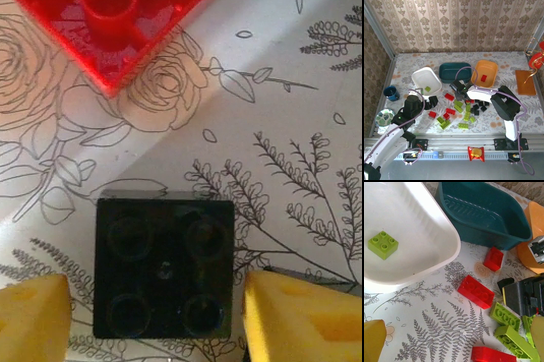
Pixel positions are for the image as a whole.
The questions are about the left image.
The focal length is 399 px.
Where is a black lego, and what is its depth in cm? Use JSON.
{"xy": [165, 279], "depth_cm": 8.8}
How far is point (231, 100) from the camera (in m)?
0.11
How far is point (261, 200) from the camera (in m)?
0.11
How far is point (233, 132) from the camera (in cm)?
11.0
